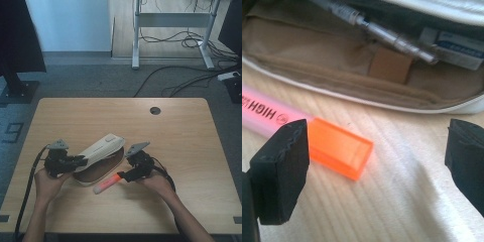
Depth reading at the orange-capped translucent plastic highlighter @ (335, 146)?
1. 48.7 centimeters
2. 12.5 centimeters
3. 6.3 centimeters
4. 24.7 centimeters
2. 12.5 centimeters
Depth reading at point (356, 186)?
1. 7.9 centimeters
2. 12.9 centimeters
2. 12.9 centimeters
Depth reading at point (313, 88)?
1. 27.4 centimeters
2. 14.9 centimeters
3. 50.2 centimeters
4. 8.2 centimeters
2. 14.9 centimeters
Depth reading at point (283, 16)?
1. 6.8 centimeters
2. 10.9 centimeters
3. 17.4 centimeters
3. 17.4 centimeters
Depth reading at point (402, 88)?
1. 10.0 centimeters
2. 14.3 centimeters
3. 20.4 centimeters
2. 14.3 centimeters
